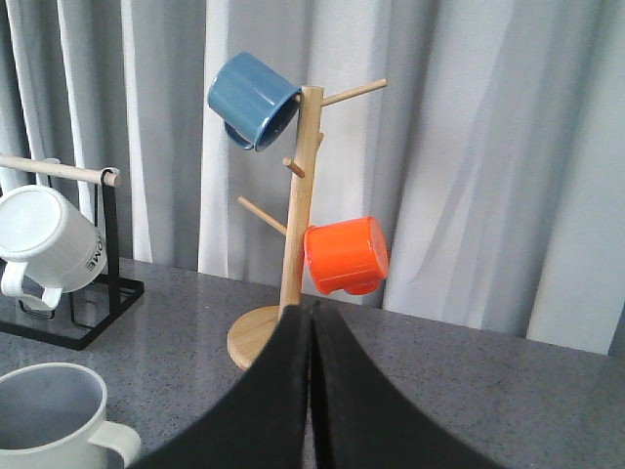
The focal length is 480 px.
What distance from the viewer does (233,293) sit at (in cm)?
64.8

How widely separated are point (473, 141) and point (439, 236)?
123 millimetres

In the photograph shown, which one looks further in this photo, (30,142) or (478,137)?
(30,142)

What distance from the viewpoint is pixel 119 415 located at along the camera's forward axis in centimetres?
43.6

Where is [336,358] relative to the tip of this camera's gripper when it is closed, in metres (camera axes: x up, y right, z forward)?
(0.008, 0.002, -0.029)

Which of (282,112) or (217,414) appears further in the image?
(282,112)

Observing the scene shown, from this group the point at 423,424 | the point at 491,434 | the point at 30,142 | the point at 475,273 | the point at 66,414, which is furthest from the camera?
the point at 30,142

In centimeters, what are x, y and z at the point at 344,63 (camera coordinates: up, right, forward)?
(18.6, 4.1, 56.4)

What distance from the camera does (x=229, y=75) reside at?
1.484ft

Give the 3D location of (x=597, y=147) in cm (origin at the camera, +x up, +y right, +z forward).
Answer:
(8.2, 30.9, 52.1)

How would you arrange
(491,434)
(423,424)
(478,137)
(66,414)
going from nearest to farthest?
(423,424), (66,414), (491,434), (478,137)

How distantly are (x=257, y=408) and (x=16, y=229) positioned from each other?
467 millimetres

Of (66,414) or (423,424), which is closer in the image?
(423,424)

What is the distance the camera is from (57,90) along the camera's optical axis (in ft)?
2.189

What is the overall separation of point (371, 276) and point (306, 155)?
0.136 meters

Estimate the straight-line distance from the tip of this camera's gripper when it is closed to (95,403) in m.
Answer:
0.292

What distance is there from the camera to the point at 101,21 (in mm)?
621

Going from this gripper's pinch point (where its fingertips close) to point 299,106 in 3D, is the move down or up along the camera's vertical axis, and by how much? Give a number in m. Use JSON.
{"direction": "up", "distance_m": 0.144}

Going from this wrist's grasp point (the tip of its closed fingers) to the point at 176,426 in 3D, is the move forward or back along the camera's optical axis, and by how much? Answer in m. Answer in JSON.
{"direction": "forward", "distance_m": 0.314}

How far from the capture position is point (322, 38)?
0.570m

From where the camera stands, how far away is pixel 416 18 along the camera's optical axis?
1.755ft

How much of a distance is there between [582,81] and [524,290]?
25.8 cm

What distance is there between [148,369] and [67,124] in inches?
15.12

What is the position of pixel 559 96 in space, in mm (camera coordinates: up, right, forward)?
(141, 277, 538)

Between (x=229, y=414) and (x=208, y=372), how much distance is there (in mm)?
458

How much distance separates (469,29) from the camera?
19.75 inches

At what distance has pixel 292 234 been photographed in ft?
1.645
